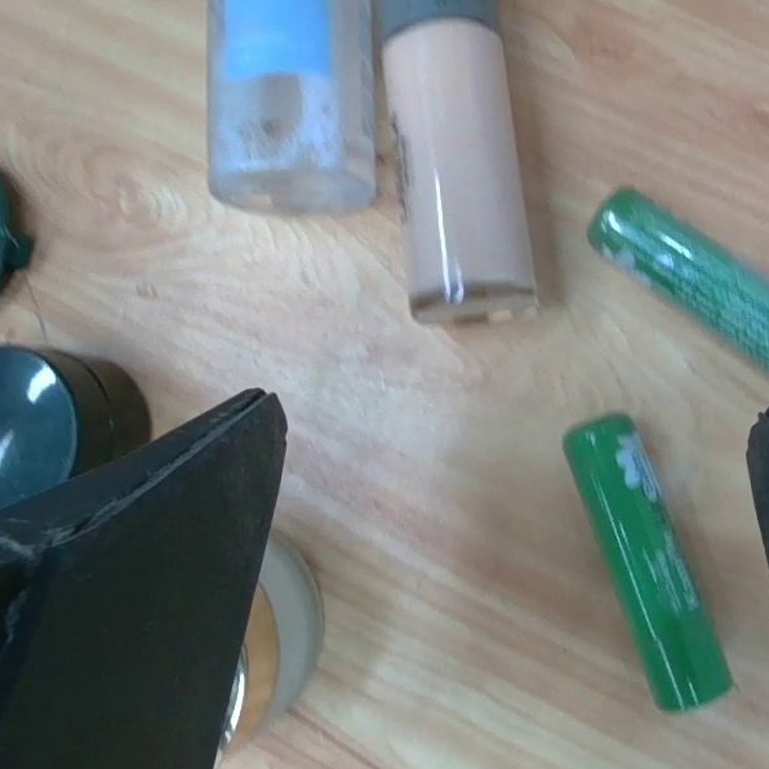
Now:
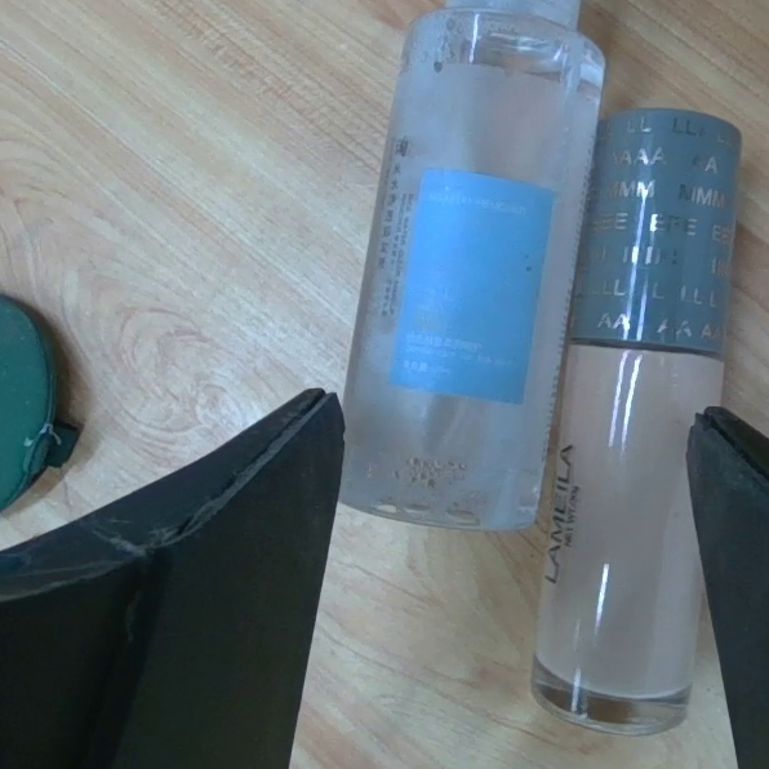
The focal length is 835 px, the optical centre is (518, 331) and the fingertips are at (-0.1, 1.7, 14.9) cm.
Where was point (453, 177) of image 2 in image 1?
out of view
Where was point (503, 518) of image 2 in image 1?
[334, 162]
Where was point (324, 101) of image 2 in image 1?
out of view
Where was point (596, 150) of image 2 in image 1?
out of view
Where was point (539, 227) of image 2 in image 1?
out of view
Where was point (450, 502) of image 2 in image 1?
[288, 155]
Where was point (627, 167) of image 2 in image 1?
out of view
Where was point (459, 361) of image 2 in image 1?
[273, 49]
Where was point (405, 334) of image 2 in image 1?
[232, 43]
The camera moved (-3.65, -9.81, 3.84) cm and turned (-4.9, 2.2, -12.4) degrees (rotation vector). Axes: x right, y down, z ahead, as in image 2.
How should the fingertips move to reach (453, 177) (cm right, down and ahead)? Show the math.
Match in image 1: out of view, so can't triangulate
Depth ≈ 15.0 cm
Right of the camera = (x - centre x) · depth / focal length = (453 - 518) · 15.0 / 835 = -1.2 cm
Down from the camera = (y - centre y) · depth / focal length = (177 - 331) · 15.0 / 835 = -2.8 cm
Offset = (right, down, depth) - fingertips = (-1.2, -2.8, 15.0) - (-0.1, 1.7, 14.9) = (-1.1, -4.5, 0.1) cm
If I closed now, would that point be between the fingertips? no
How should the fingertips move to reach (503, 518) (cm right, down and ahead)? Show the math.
Match in image 1: (334, 162)
Lens distortion: small
Without the rotation = (334, 162) rotated by (4.9, -2.2, 12.4) degrees = (345, 44)
Shift in y = 44 - 518 = -474 px
Pixels from centre = 44 - 331 = -287 px
Depth = (focal length · move down - pixels from centre · move ahead) / shift = (835 · (-9.81) - (-287) · 3.84) / (-474) = (-8191.35 - (-1102.08)) / (-474) = -7089.27 / (-474) = 15.0 cm
Right of the camera = (x - centre x) · depth / focal length = (503 - 518) · 15.0 / 835 = -0.3 cm
Down from the camera = (y - centre y) · depth / focal length = (518 - 331) · 15.0 / 835 = 3.4 cm
Offset = (right, down, depth) - fingertips = (-0.3, 3.4, 15.0) - (-0.1, 1.7, 14.9) = (-0.2, 1.7, 0.1) cm
If I closed now, would that point be between the fingertips? maybe
